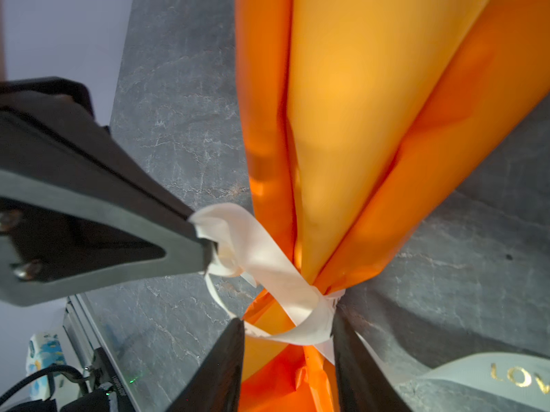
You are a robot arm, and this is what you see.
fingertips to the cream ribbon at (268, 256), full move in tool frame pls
7 millimeters left, 23 millimeters up, 16 millimeters forward

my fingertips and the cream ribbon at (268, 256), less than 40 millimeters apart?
yes

